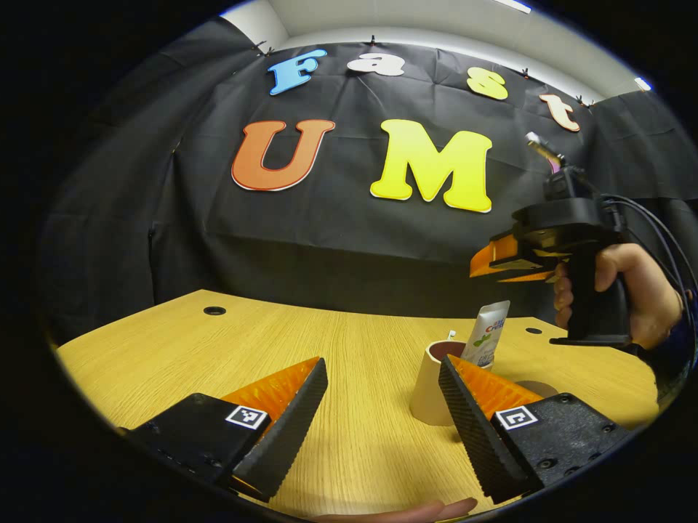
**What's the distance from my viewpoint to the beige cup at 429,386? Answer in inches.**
7.3

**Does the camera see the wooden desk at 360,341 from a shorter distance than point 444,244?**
Yes.

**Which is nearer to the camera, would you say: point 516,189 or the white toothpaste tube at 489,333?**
white toothpaste tube at 489,333

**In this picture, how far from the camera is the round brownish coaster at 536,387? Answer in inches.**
8.2

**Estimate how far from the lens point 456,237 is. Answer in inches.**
21.8

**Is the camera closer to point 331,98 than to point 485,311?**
No.

